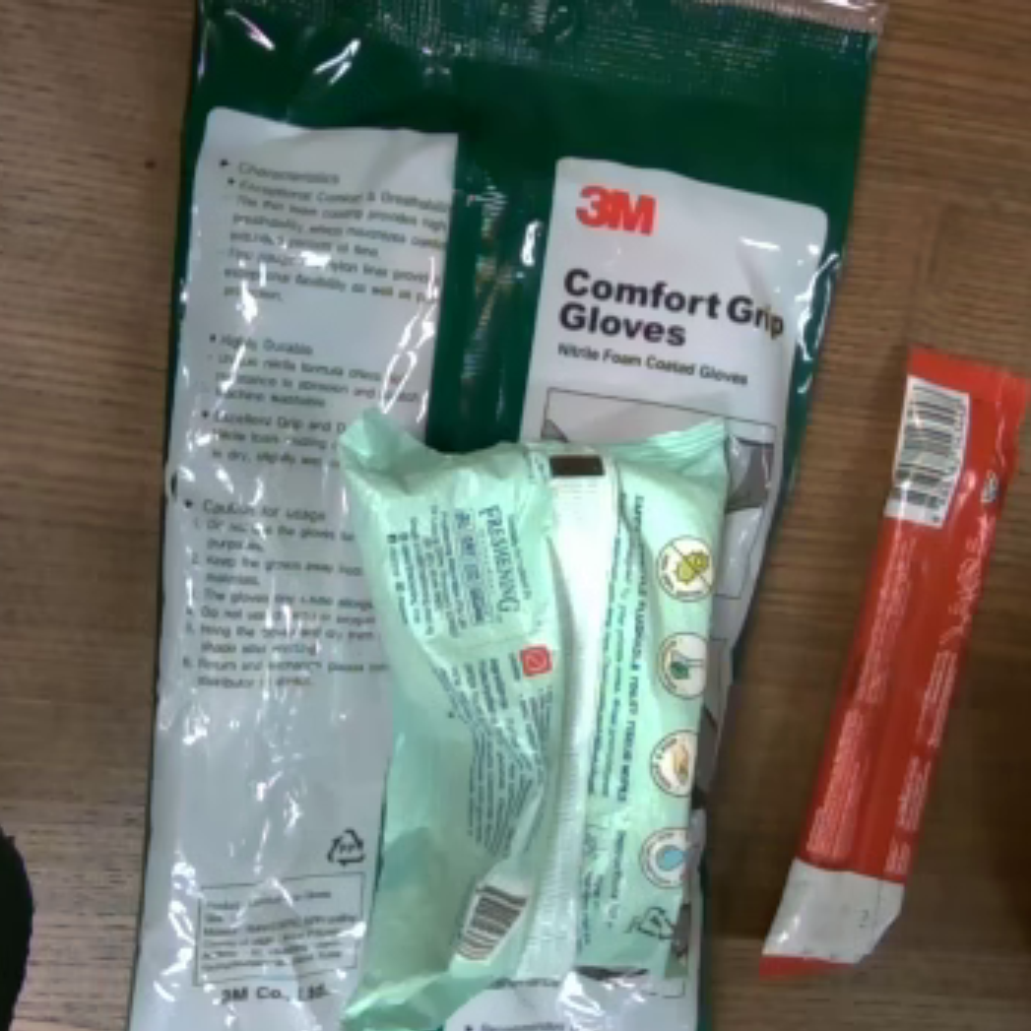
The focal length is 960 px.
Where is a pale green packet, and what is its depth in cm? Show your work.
Pixel: (533, 542)
Opposite edges: (534, 444), (534, 976)
Span in pixels = 976 - 444 = 532 px
Physical span ≈ 10.8 cm
Depth = focal length · physical span / span in pixels = 960 · 10.8 / 532 = 19.5 cm
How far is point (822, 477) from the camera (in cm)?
22.6
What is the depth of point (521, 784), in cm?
17.8
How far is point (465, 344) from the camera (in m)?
0.197
